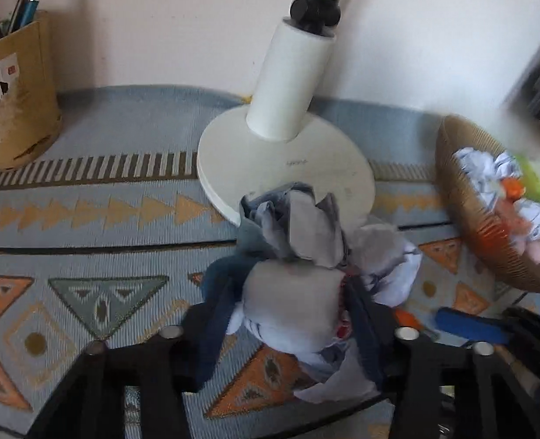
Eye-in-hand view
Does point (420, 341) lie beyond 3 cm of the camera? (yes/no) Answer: yes
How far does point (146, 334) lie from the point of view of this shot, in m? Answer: I'd say 0.133 m.
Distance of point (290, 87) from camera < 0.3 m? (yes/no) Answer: yes
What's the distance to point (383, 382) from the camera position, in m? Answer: It's roughly 0.062 m from the lens.
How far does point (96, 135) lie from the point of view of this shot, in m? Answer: It's about 0.201 m away.
